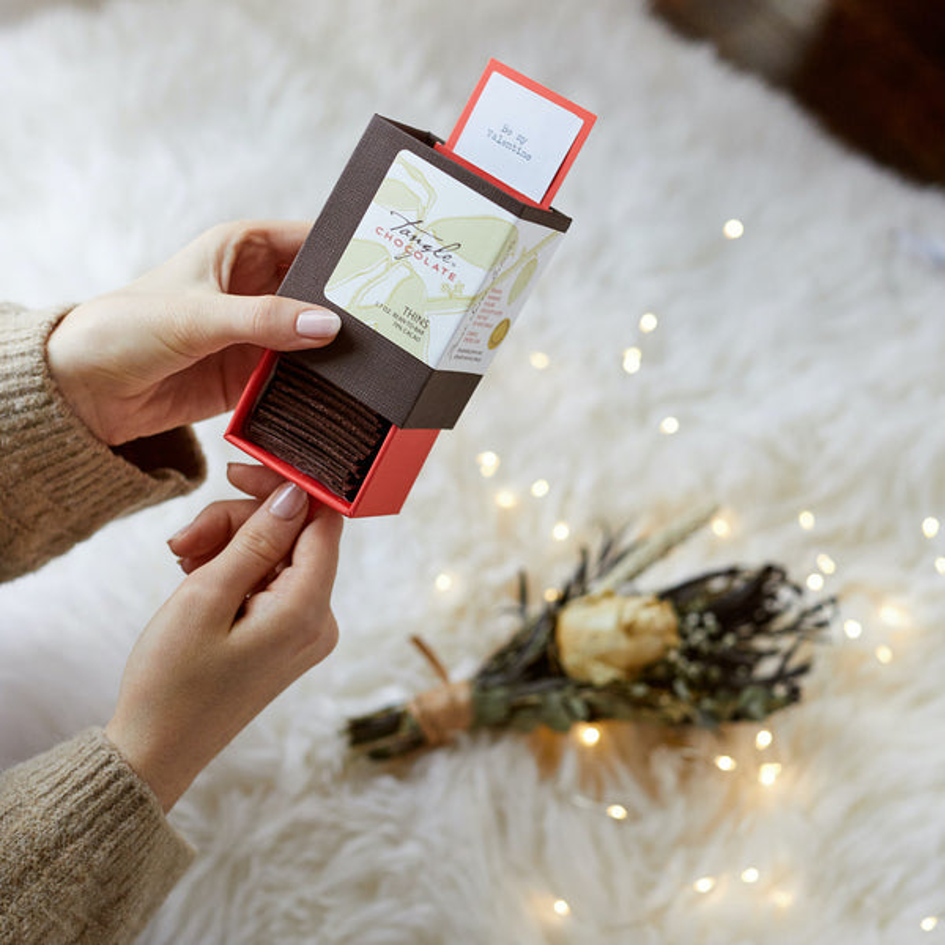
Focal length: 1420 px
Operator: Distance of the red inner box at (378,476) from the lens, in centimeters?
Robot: About 53 cm
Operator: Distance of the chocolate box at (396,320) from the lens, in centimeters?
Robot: About 52 cm
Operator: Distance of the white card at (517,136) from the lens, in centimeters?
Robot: About 51 cm
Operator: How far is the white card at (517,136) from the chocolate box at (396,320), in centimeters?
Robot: About 8 cm
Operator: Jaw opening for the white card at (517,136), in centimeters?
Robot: About 4 cm
